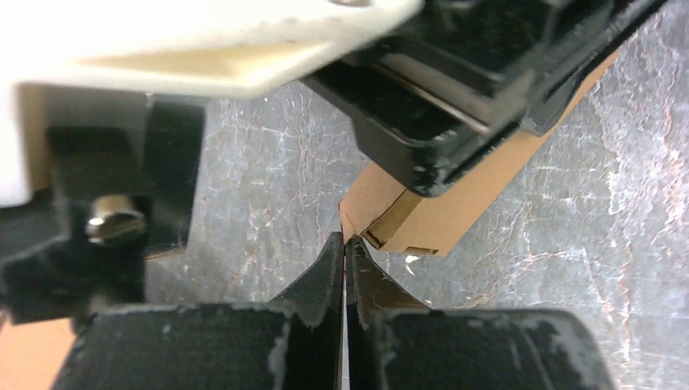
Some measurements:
In this image, the box at x=408, y=223 sits on the gripper's right.
